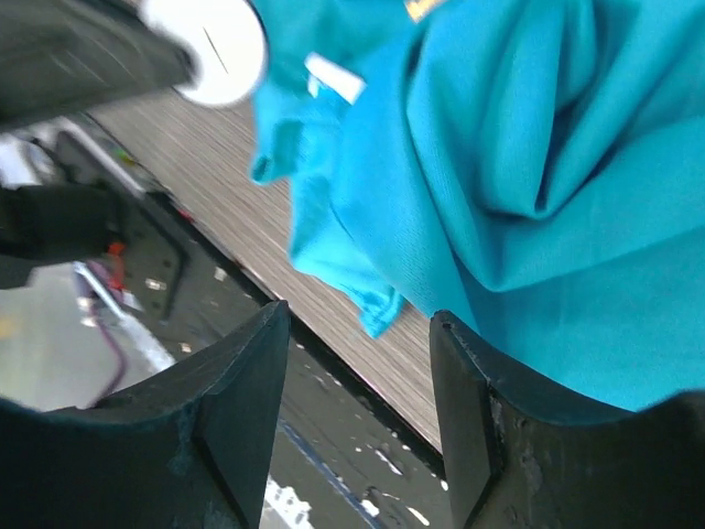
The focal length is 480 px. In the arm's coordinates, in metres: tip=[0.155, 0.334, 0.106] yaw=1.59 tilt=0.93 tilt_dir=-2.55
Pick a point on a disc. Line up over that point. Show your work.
Disc: pixel (205, 44)
Spot straight below the gripper: (413, 301)
Gap right in the picture ~ -0.057 m
Gap up in the picture ~ 0.090 m
Picture right, in the arm's axes = (cos(yaw), sin(yaw)) = (cos(1.59), sin(1.59)) = (-0.019, 1.000)
Picture up, in the arm's axes = (-sin(yaw), cos(yaw)) = (-1.000, -0.019)
Move = gap right * picture right + gap up * picture up = -0.057 * (-0.019, 1.000) + 0.090 * (-1.000, -0.019) = (-0.089, -0.059) m
Goal = tip + move = (0.155, 0.334) + (-0.089, -0.059) = (0.066, 0.275) m
Distance to move = sqrt((-0.089)**2 + (-0.059)**2) = 0.107 m
Lined up to begin with (within 0.02 m)? 0.107 >= 0.02, so no
